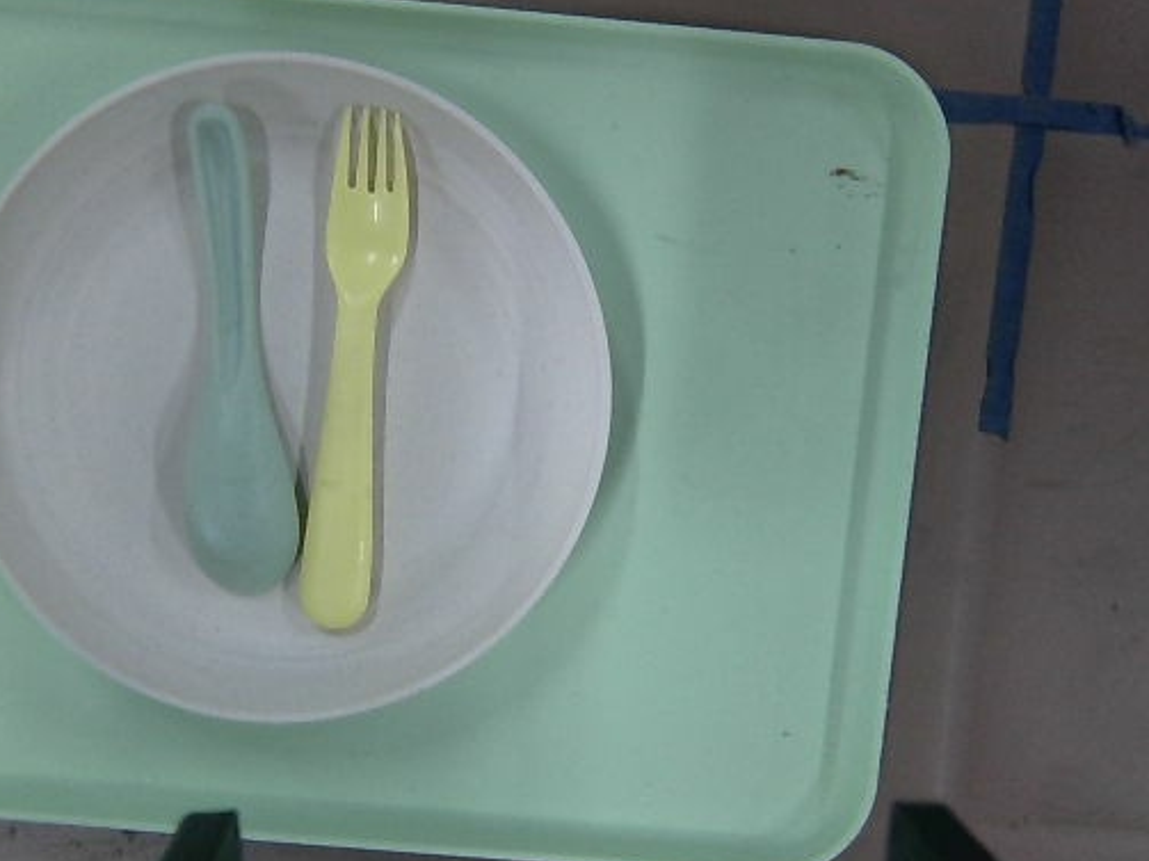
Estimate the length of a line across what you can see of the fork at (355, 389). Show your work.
Actual span: about 16.2 cm
Edges: (338, 630), (377, 108)
Apparent span = sqrt((377 - 338)^2 + (630 - 108)^2) = 523 px
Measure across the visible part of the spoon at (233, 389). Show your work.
Actual span: about 15.2 cm
Edges: (211, 103), (249, 592)
Apparent span = sqrt((249 - 211)^2 + (592 - 103)^2) = 490 px
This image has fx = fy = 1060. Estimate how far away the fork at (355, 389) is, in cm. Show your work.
Distance = focal length * actual span / apparent span = 1060 * 16.2 / 523 = 32.8 cm
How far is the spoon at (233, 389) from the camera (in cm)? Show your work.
Distance = focal length * actual span / apparent span = 1060 * 15.2 / 490 = 32.9 cm
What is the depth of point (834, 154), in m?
0.34
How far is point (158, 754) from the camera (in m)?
0.35
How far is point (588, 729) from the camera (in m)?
0.35
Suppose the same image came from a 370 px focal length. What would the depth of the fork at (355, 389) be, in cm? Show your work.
Distance = focal length * actual span / apparent span = 370 * 16.2 / 523 = 11.5 cm
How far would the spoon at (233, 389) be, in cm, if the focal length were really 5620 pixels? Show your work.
Distance = focal length * actual span / apparent span = 5620 * 15.2 / 490 = 174.3 cm
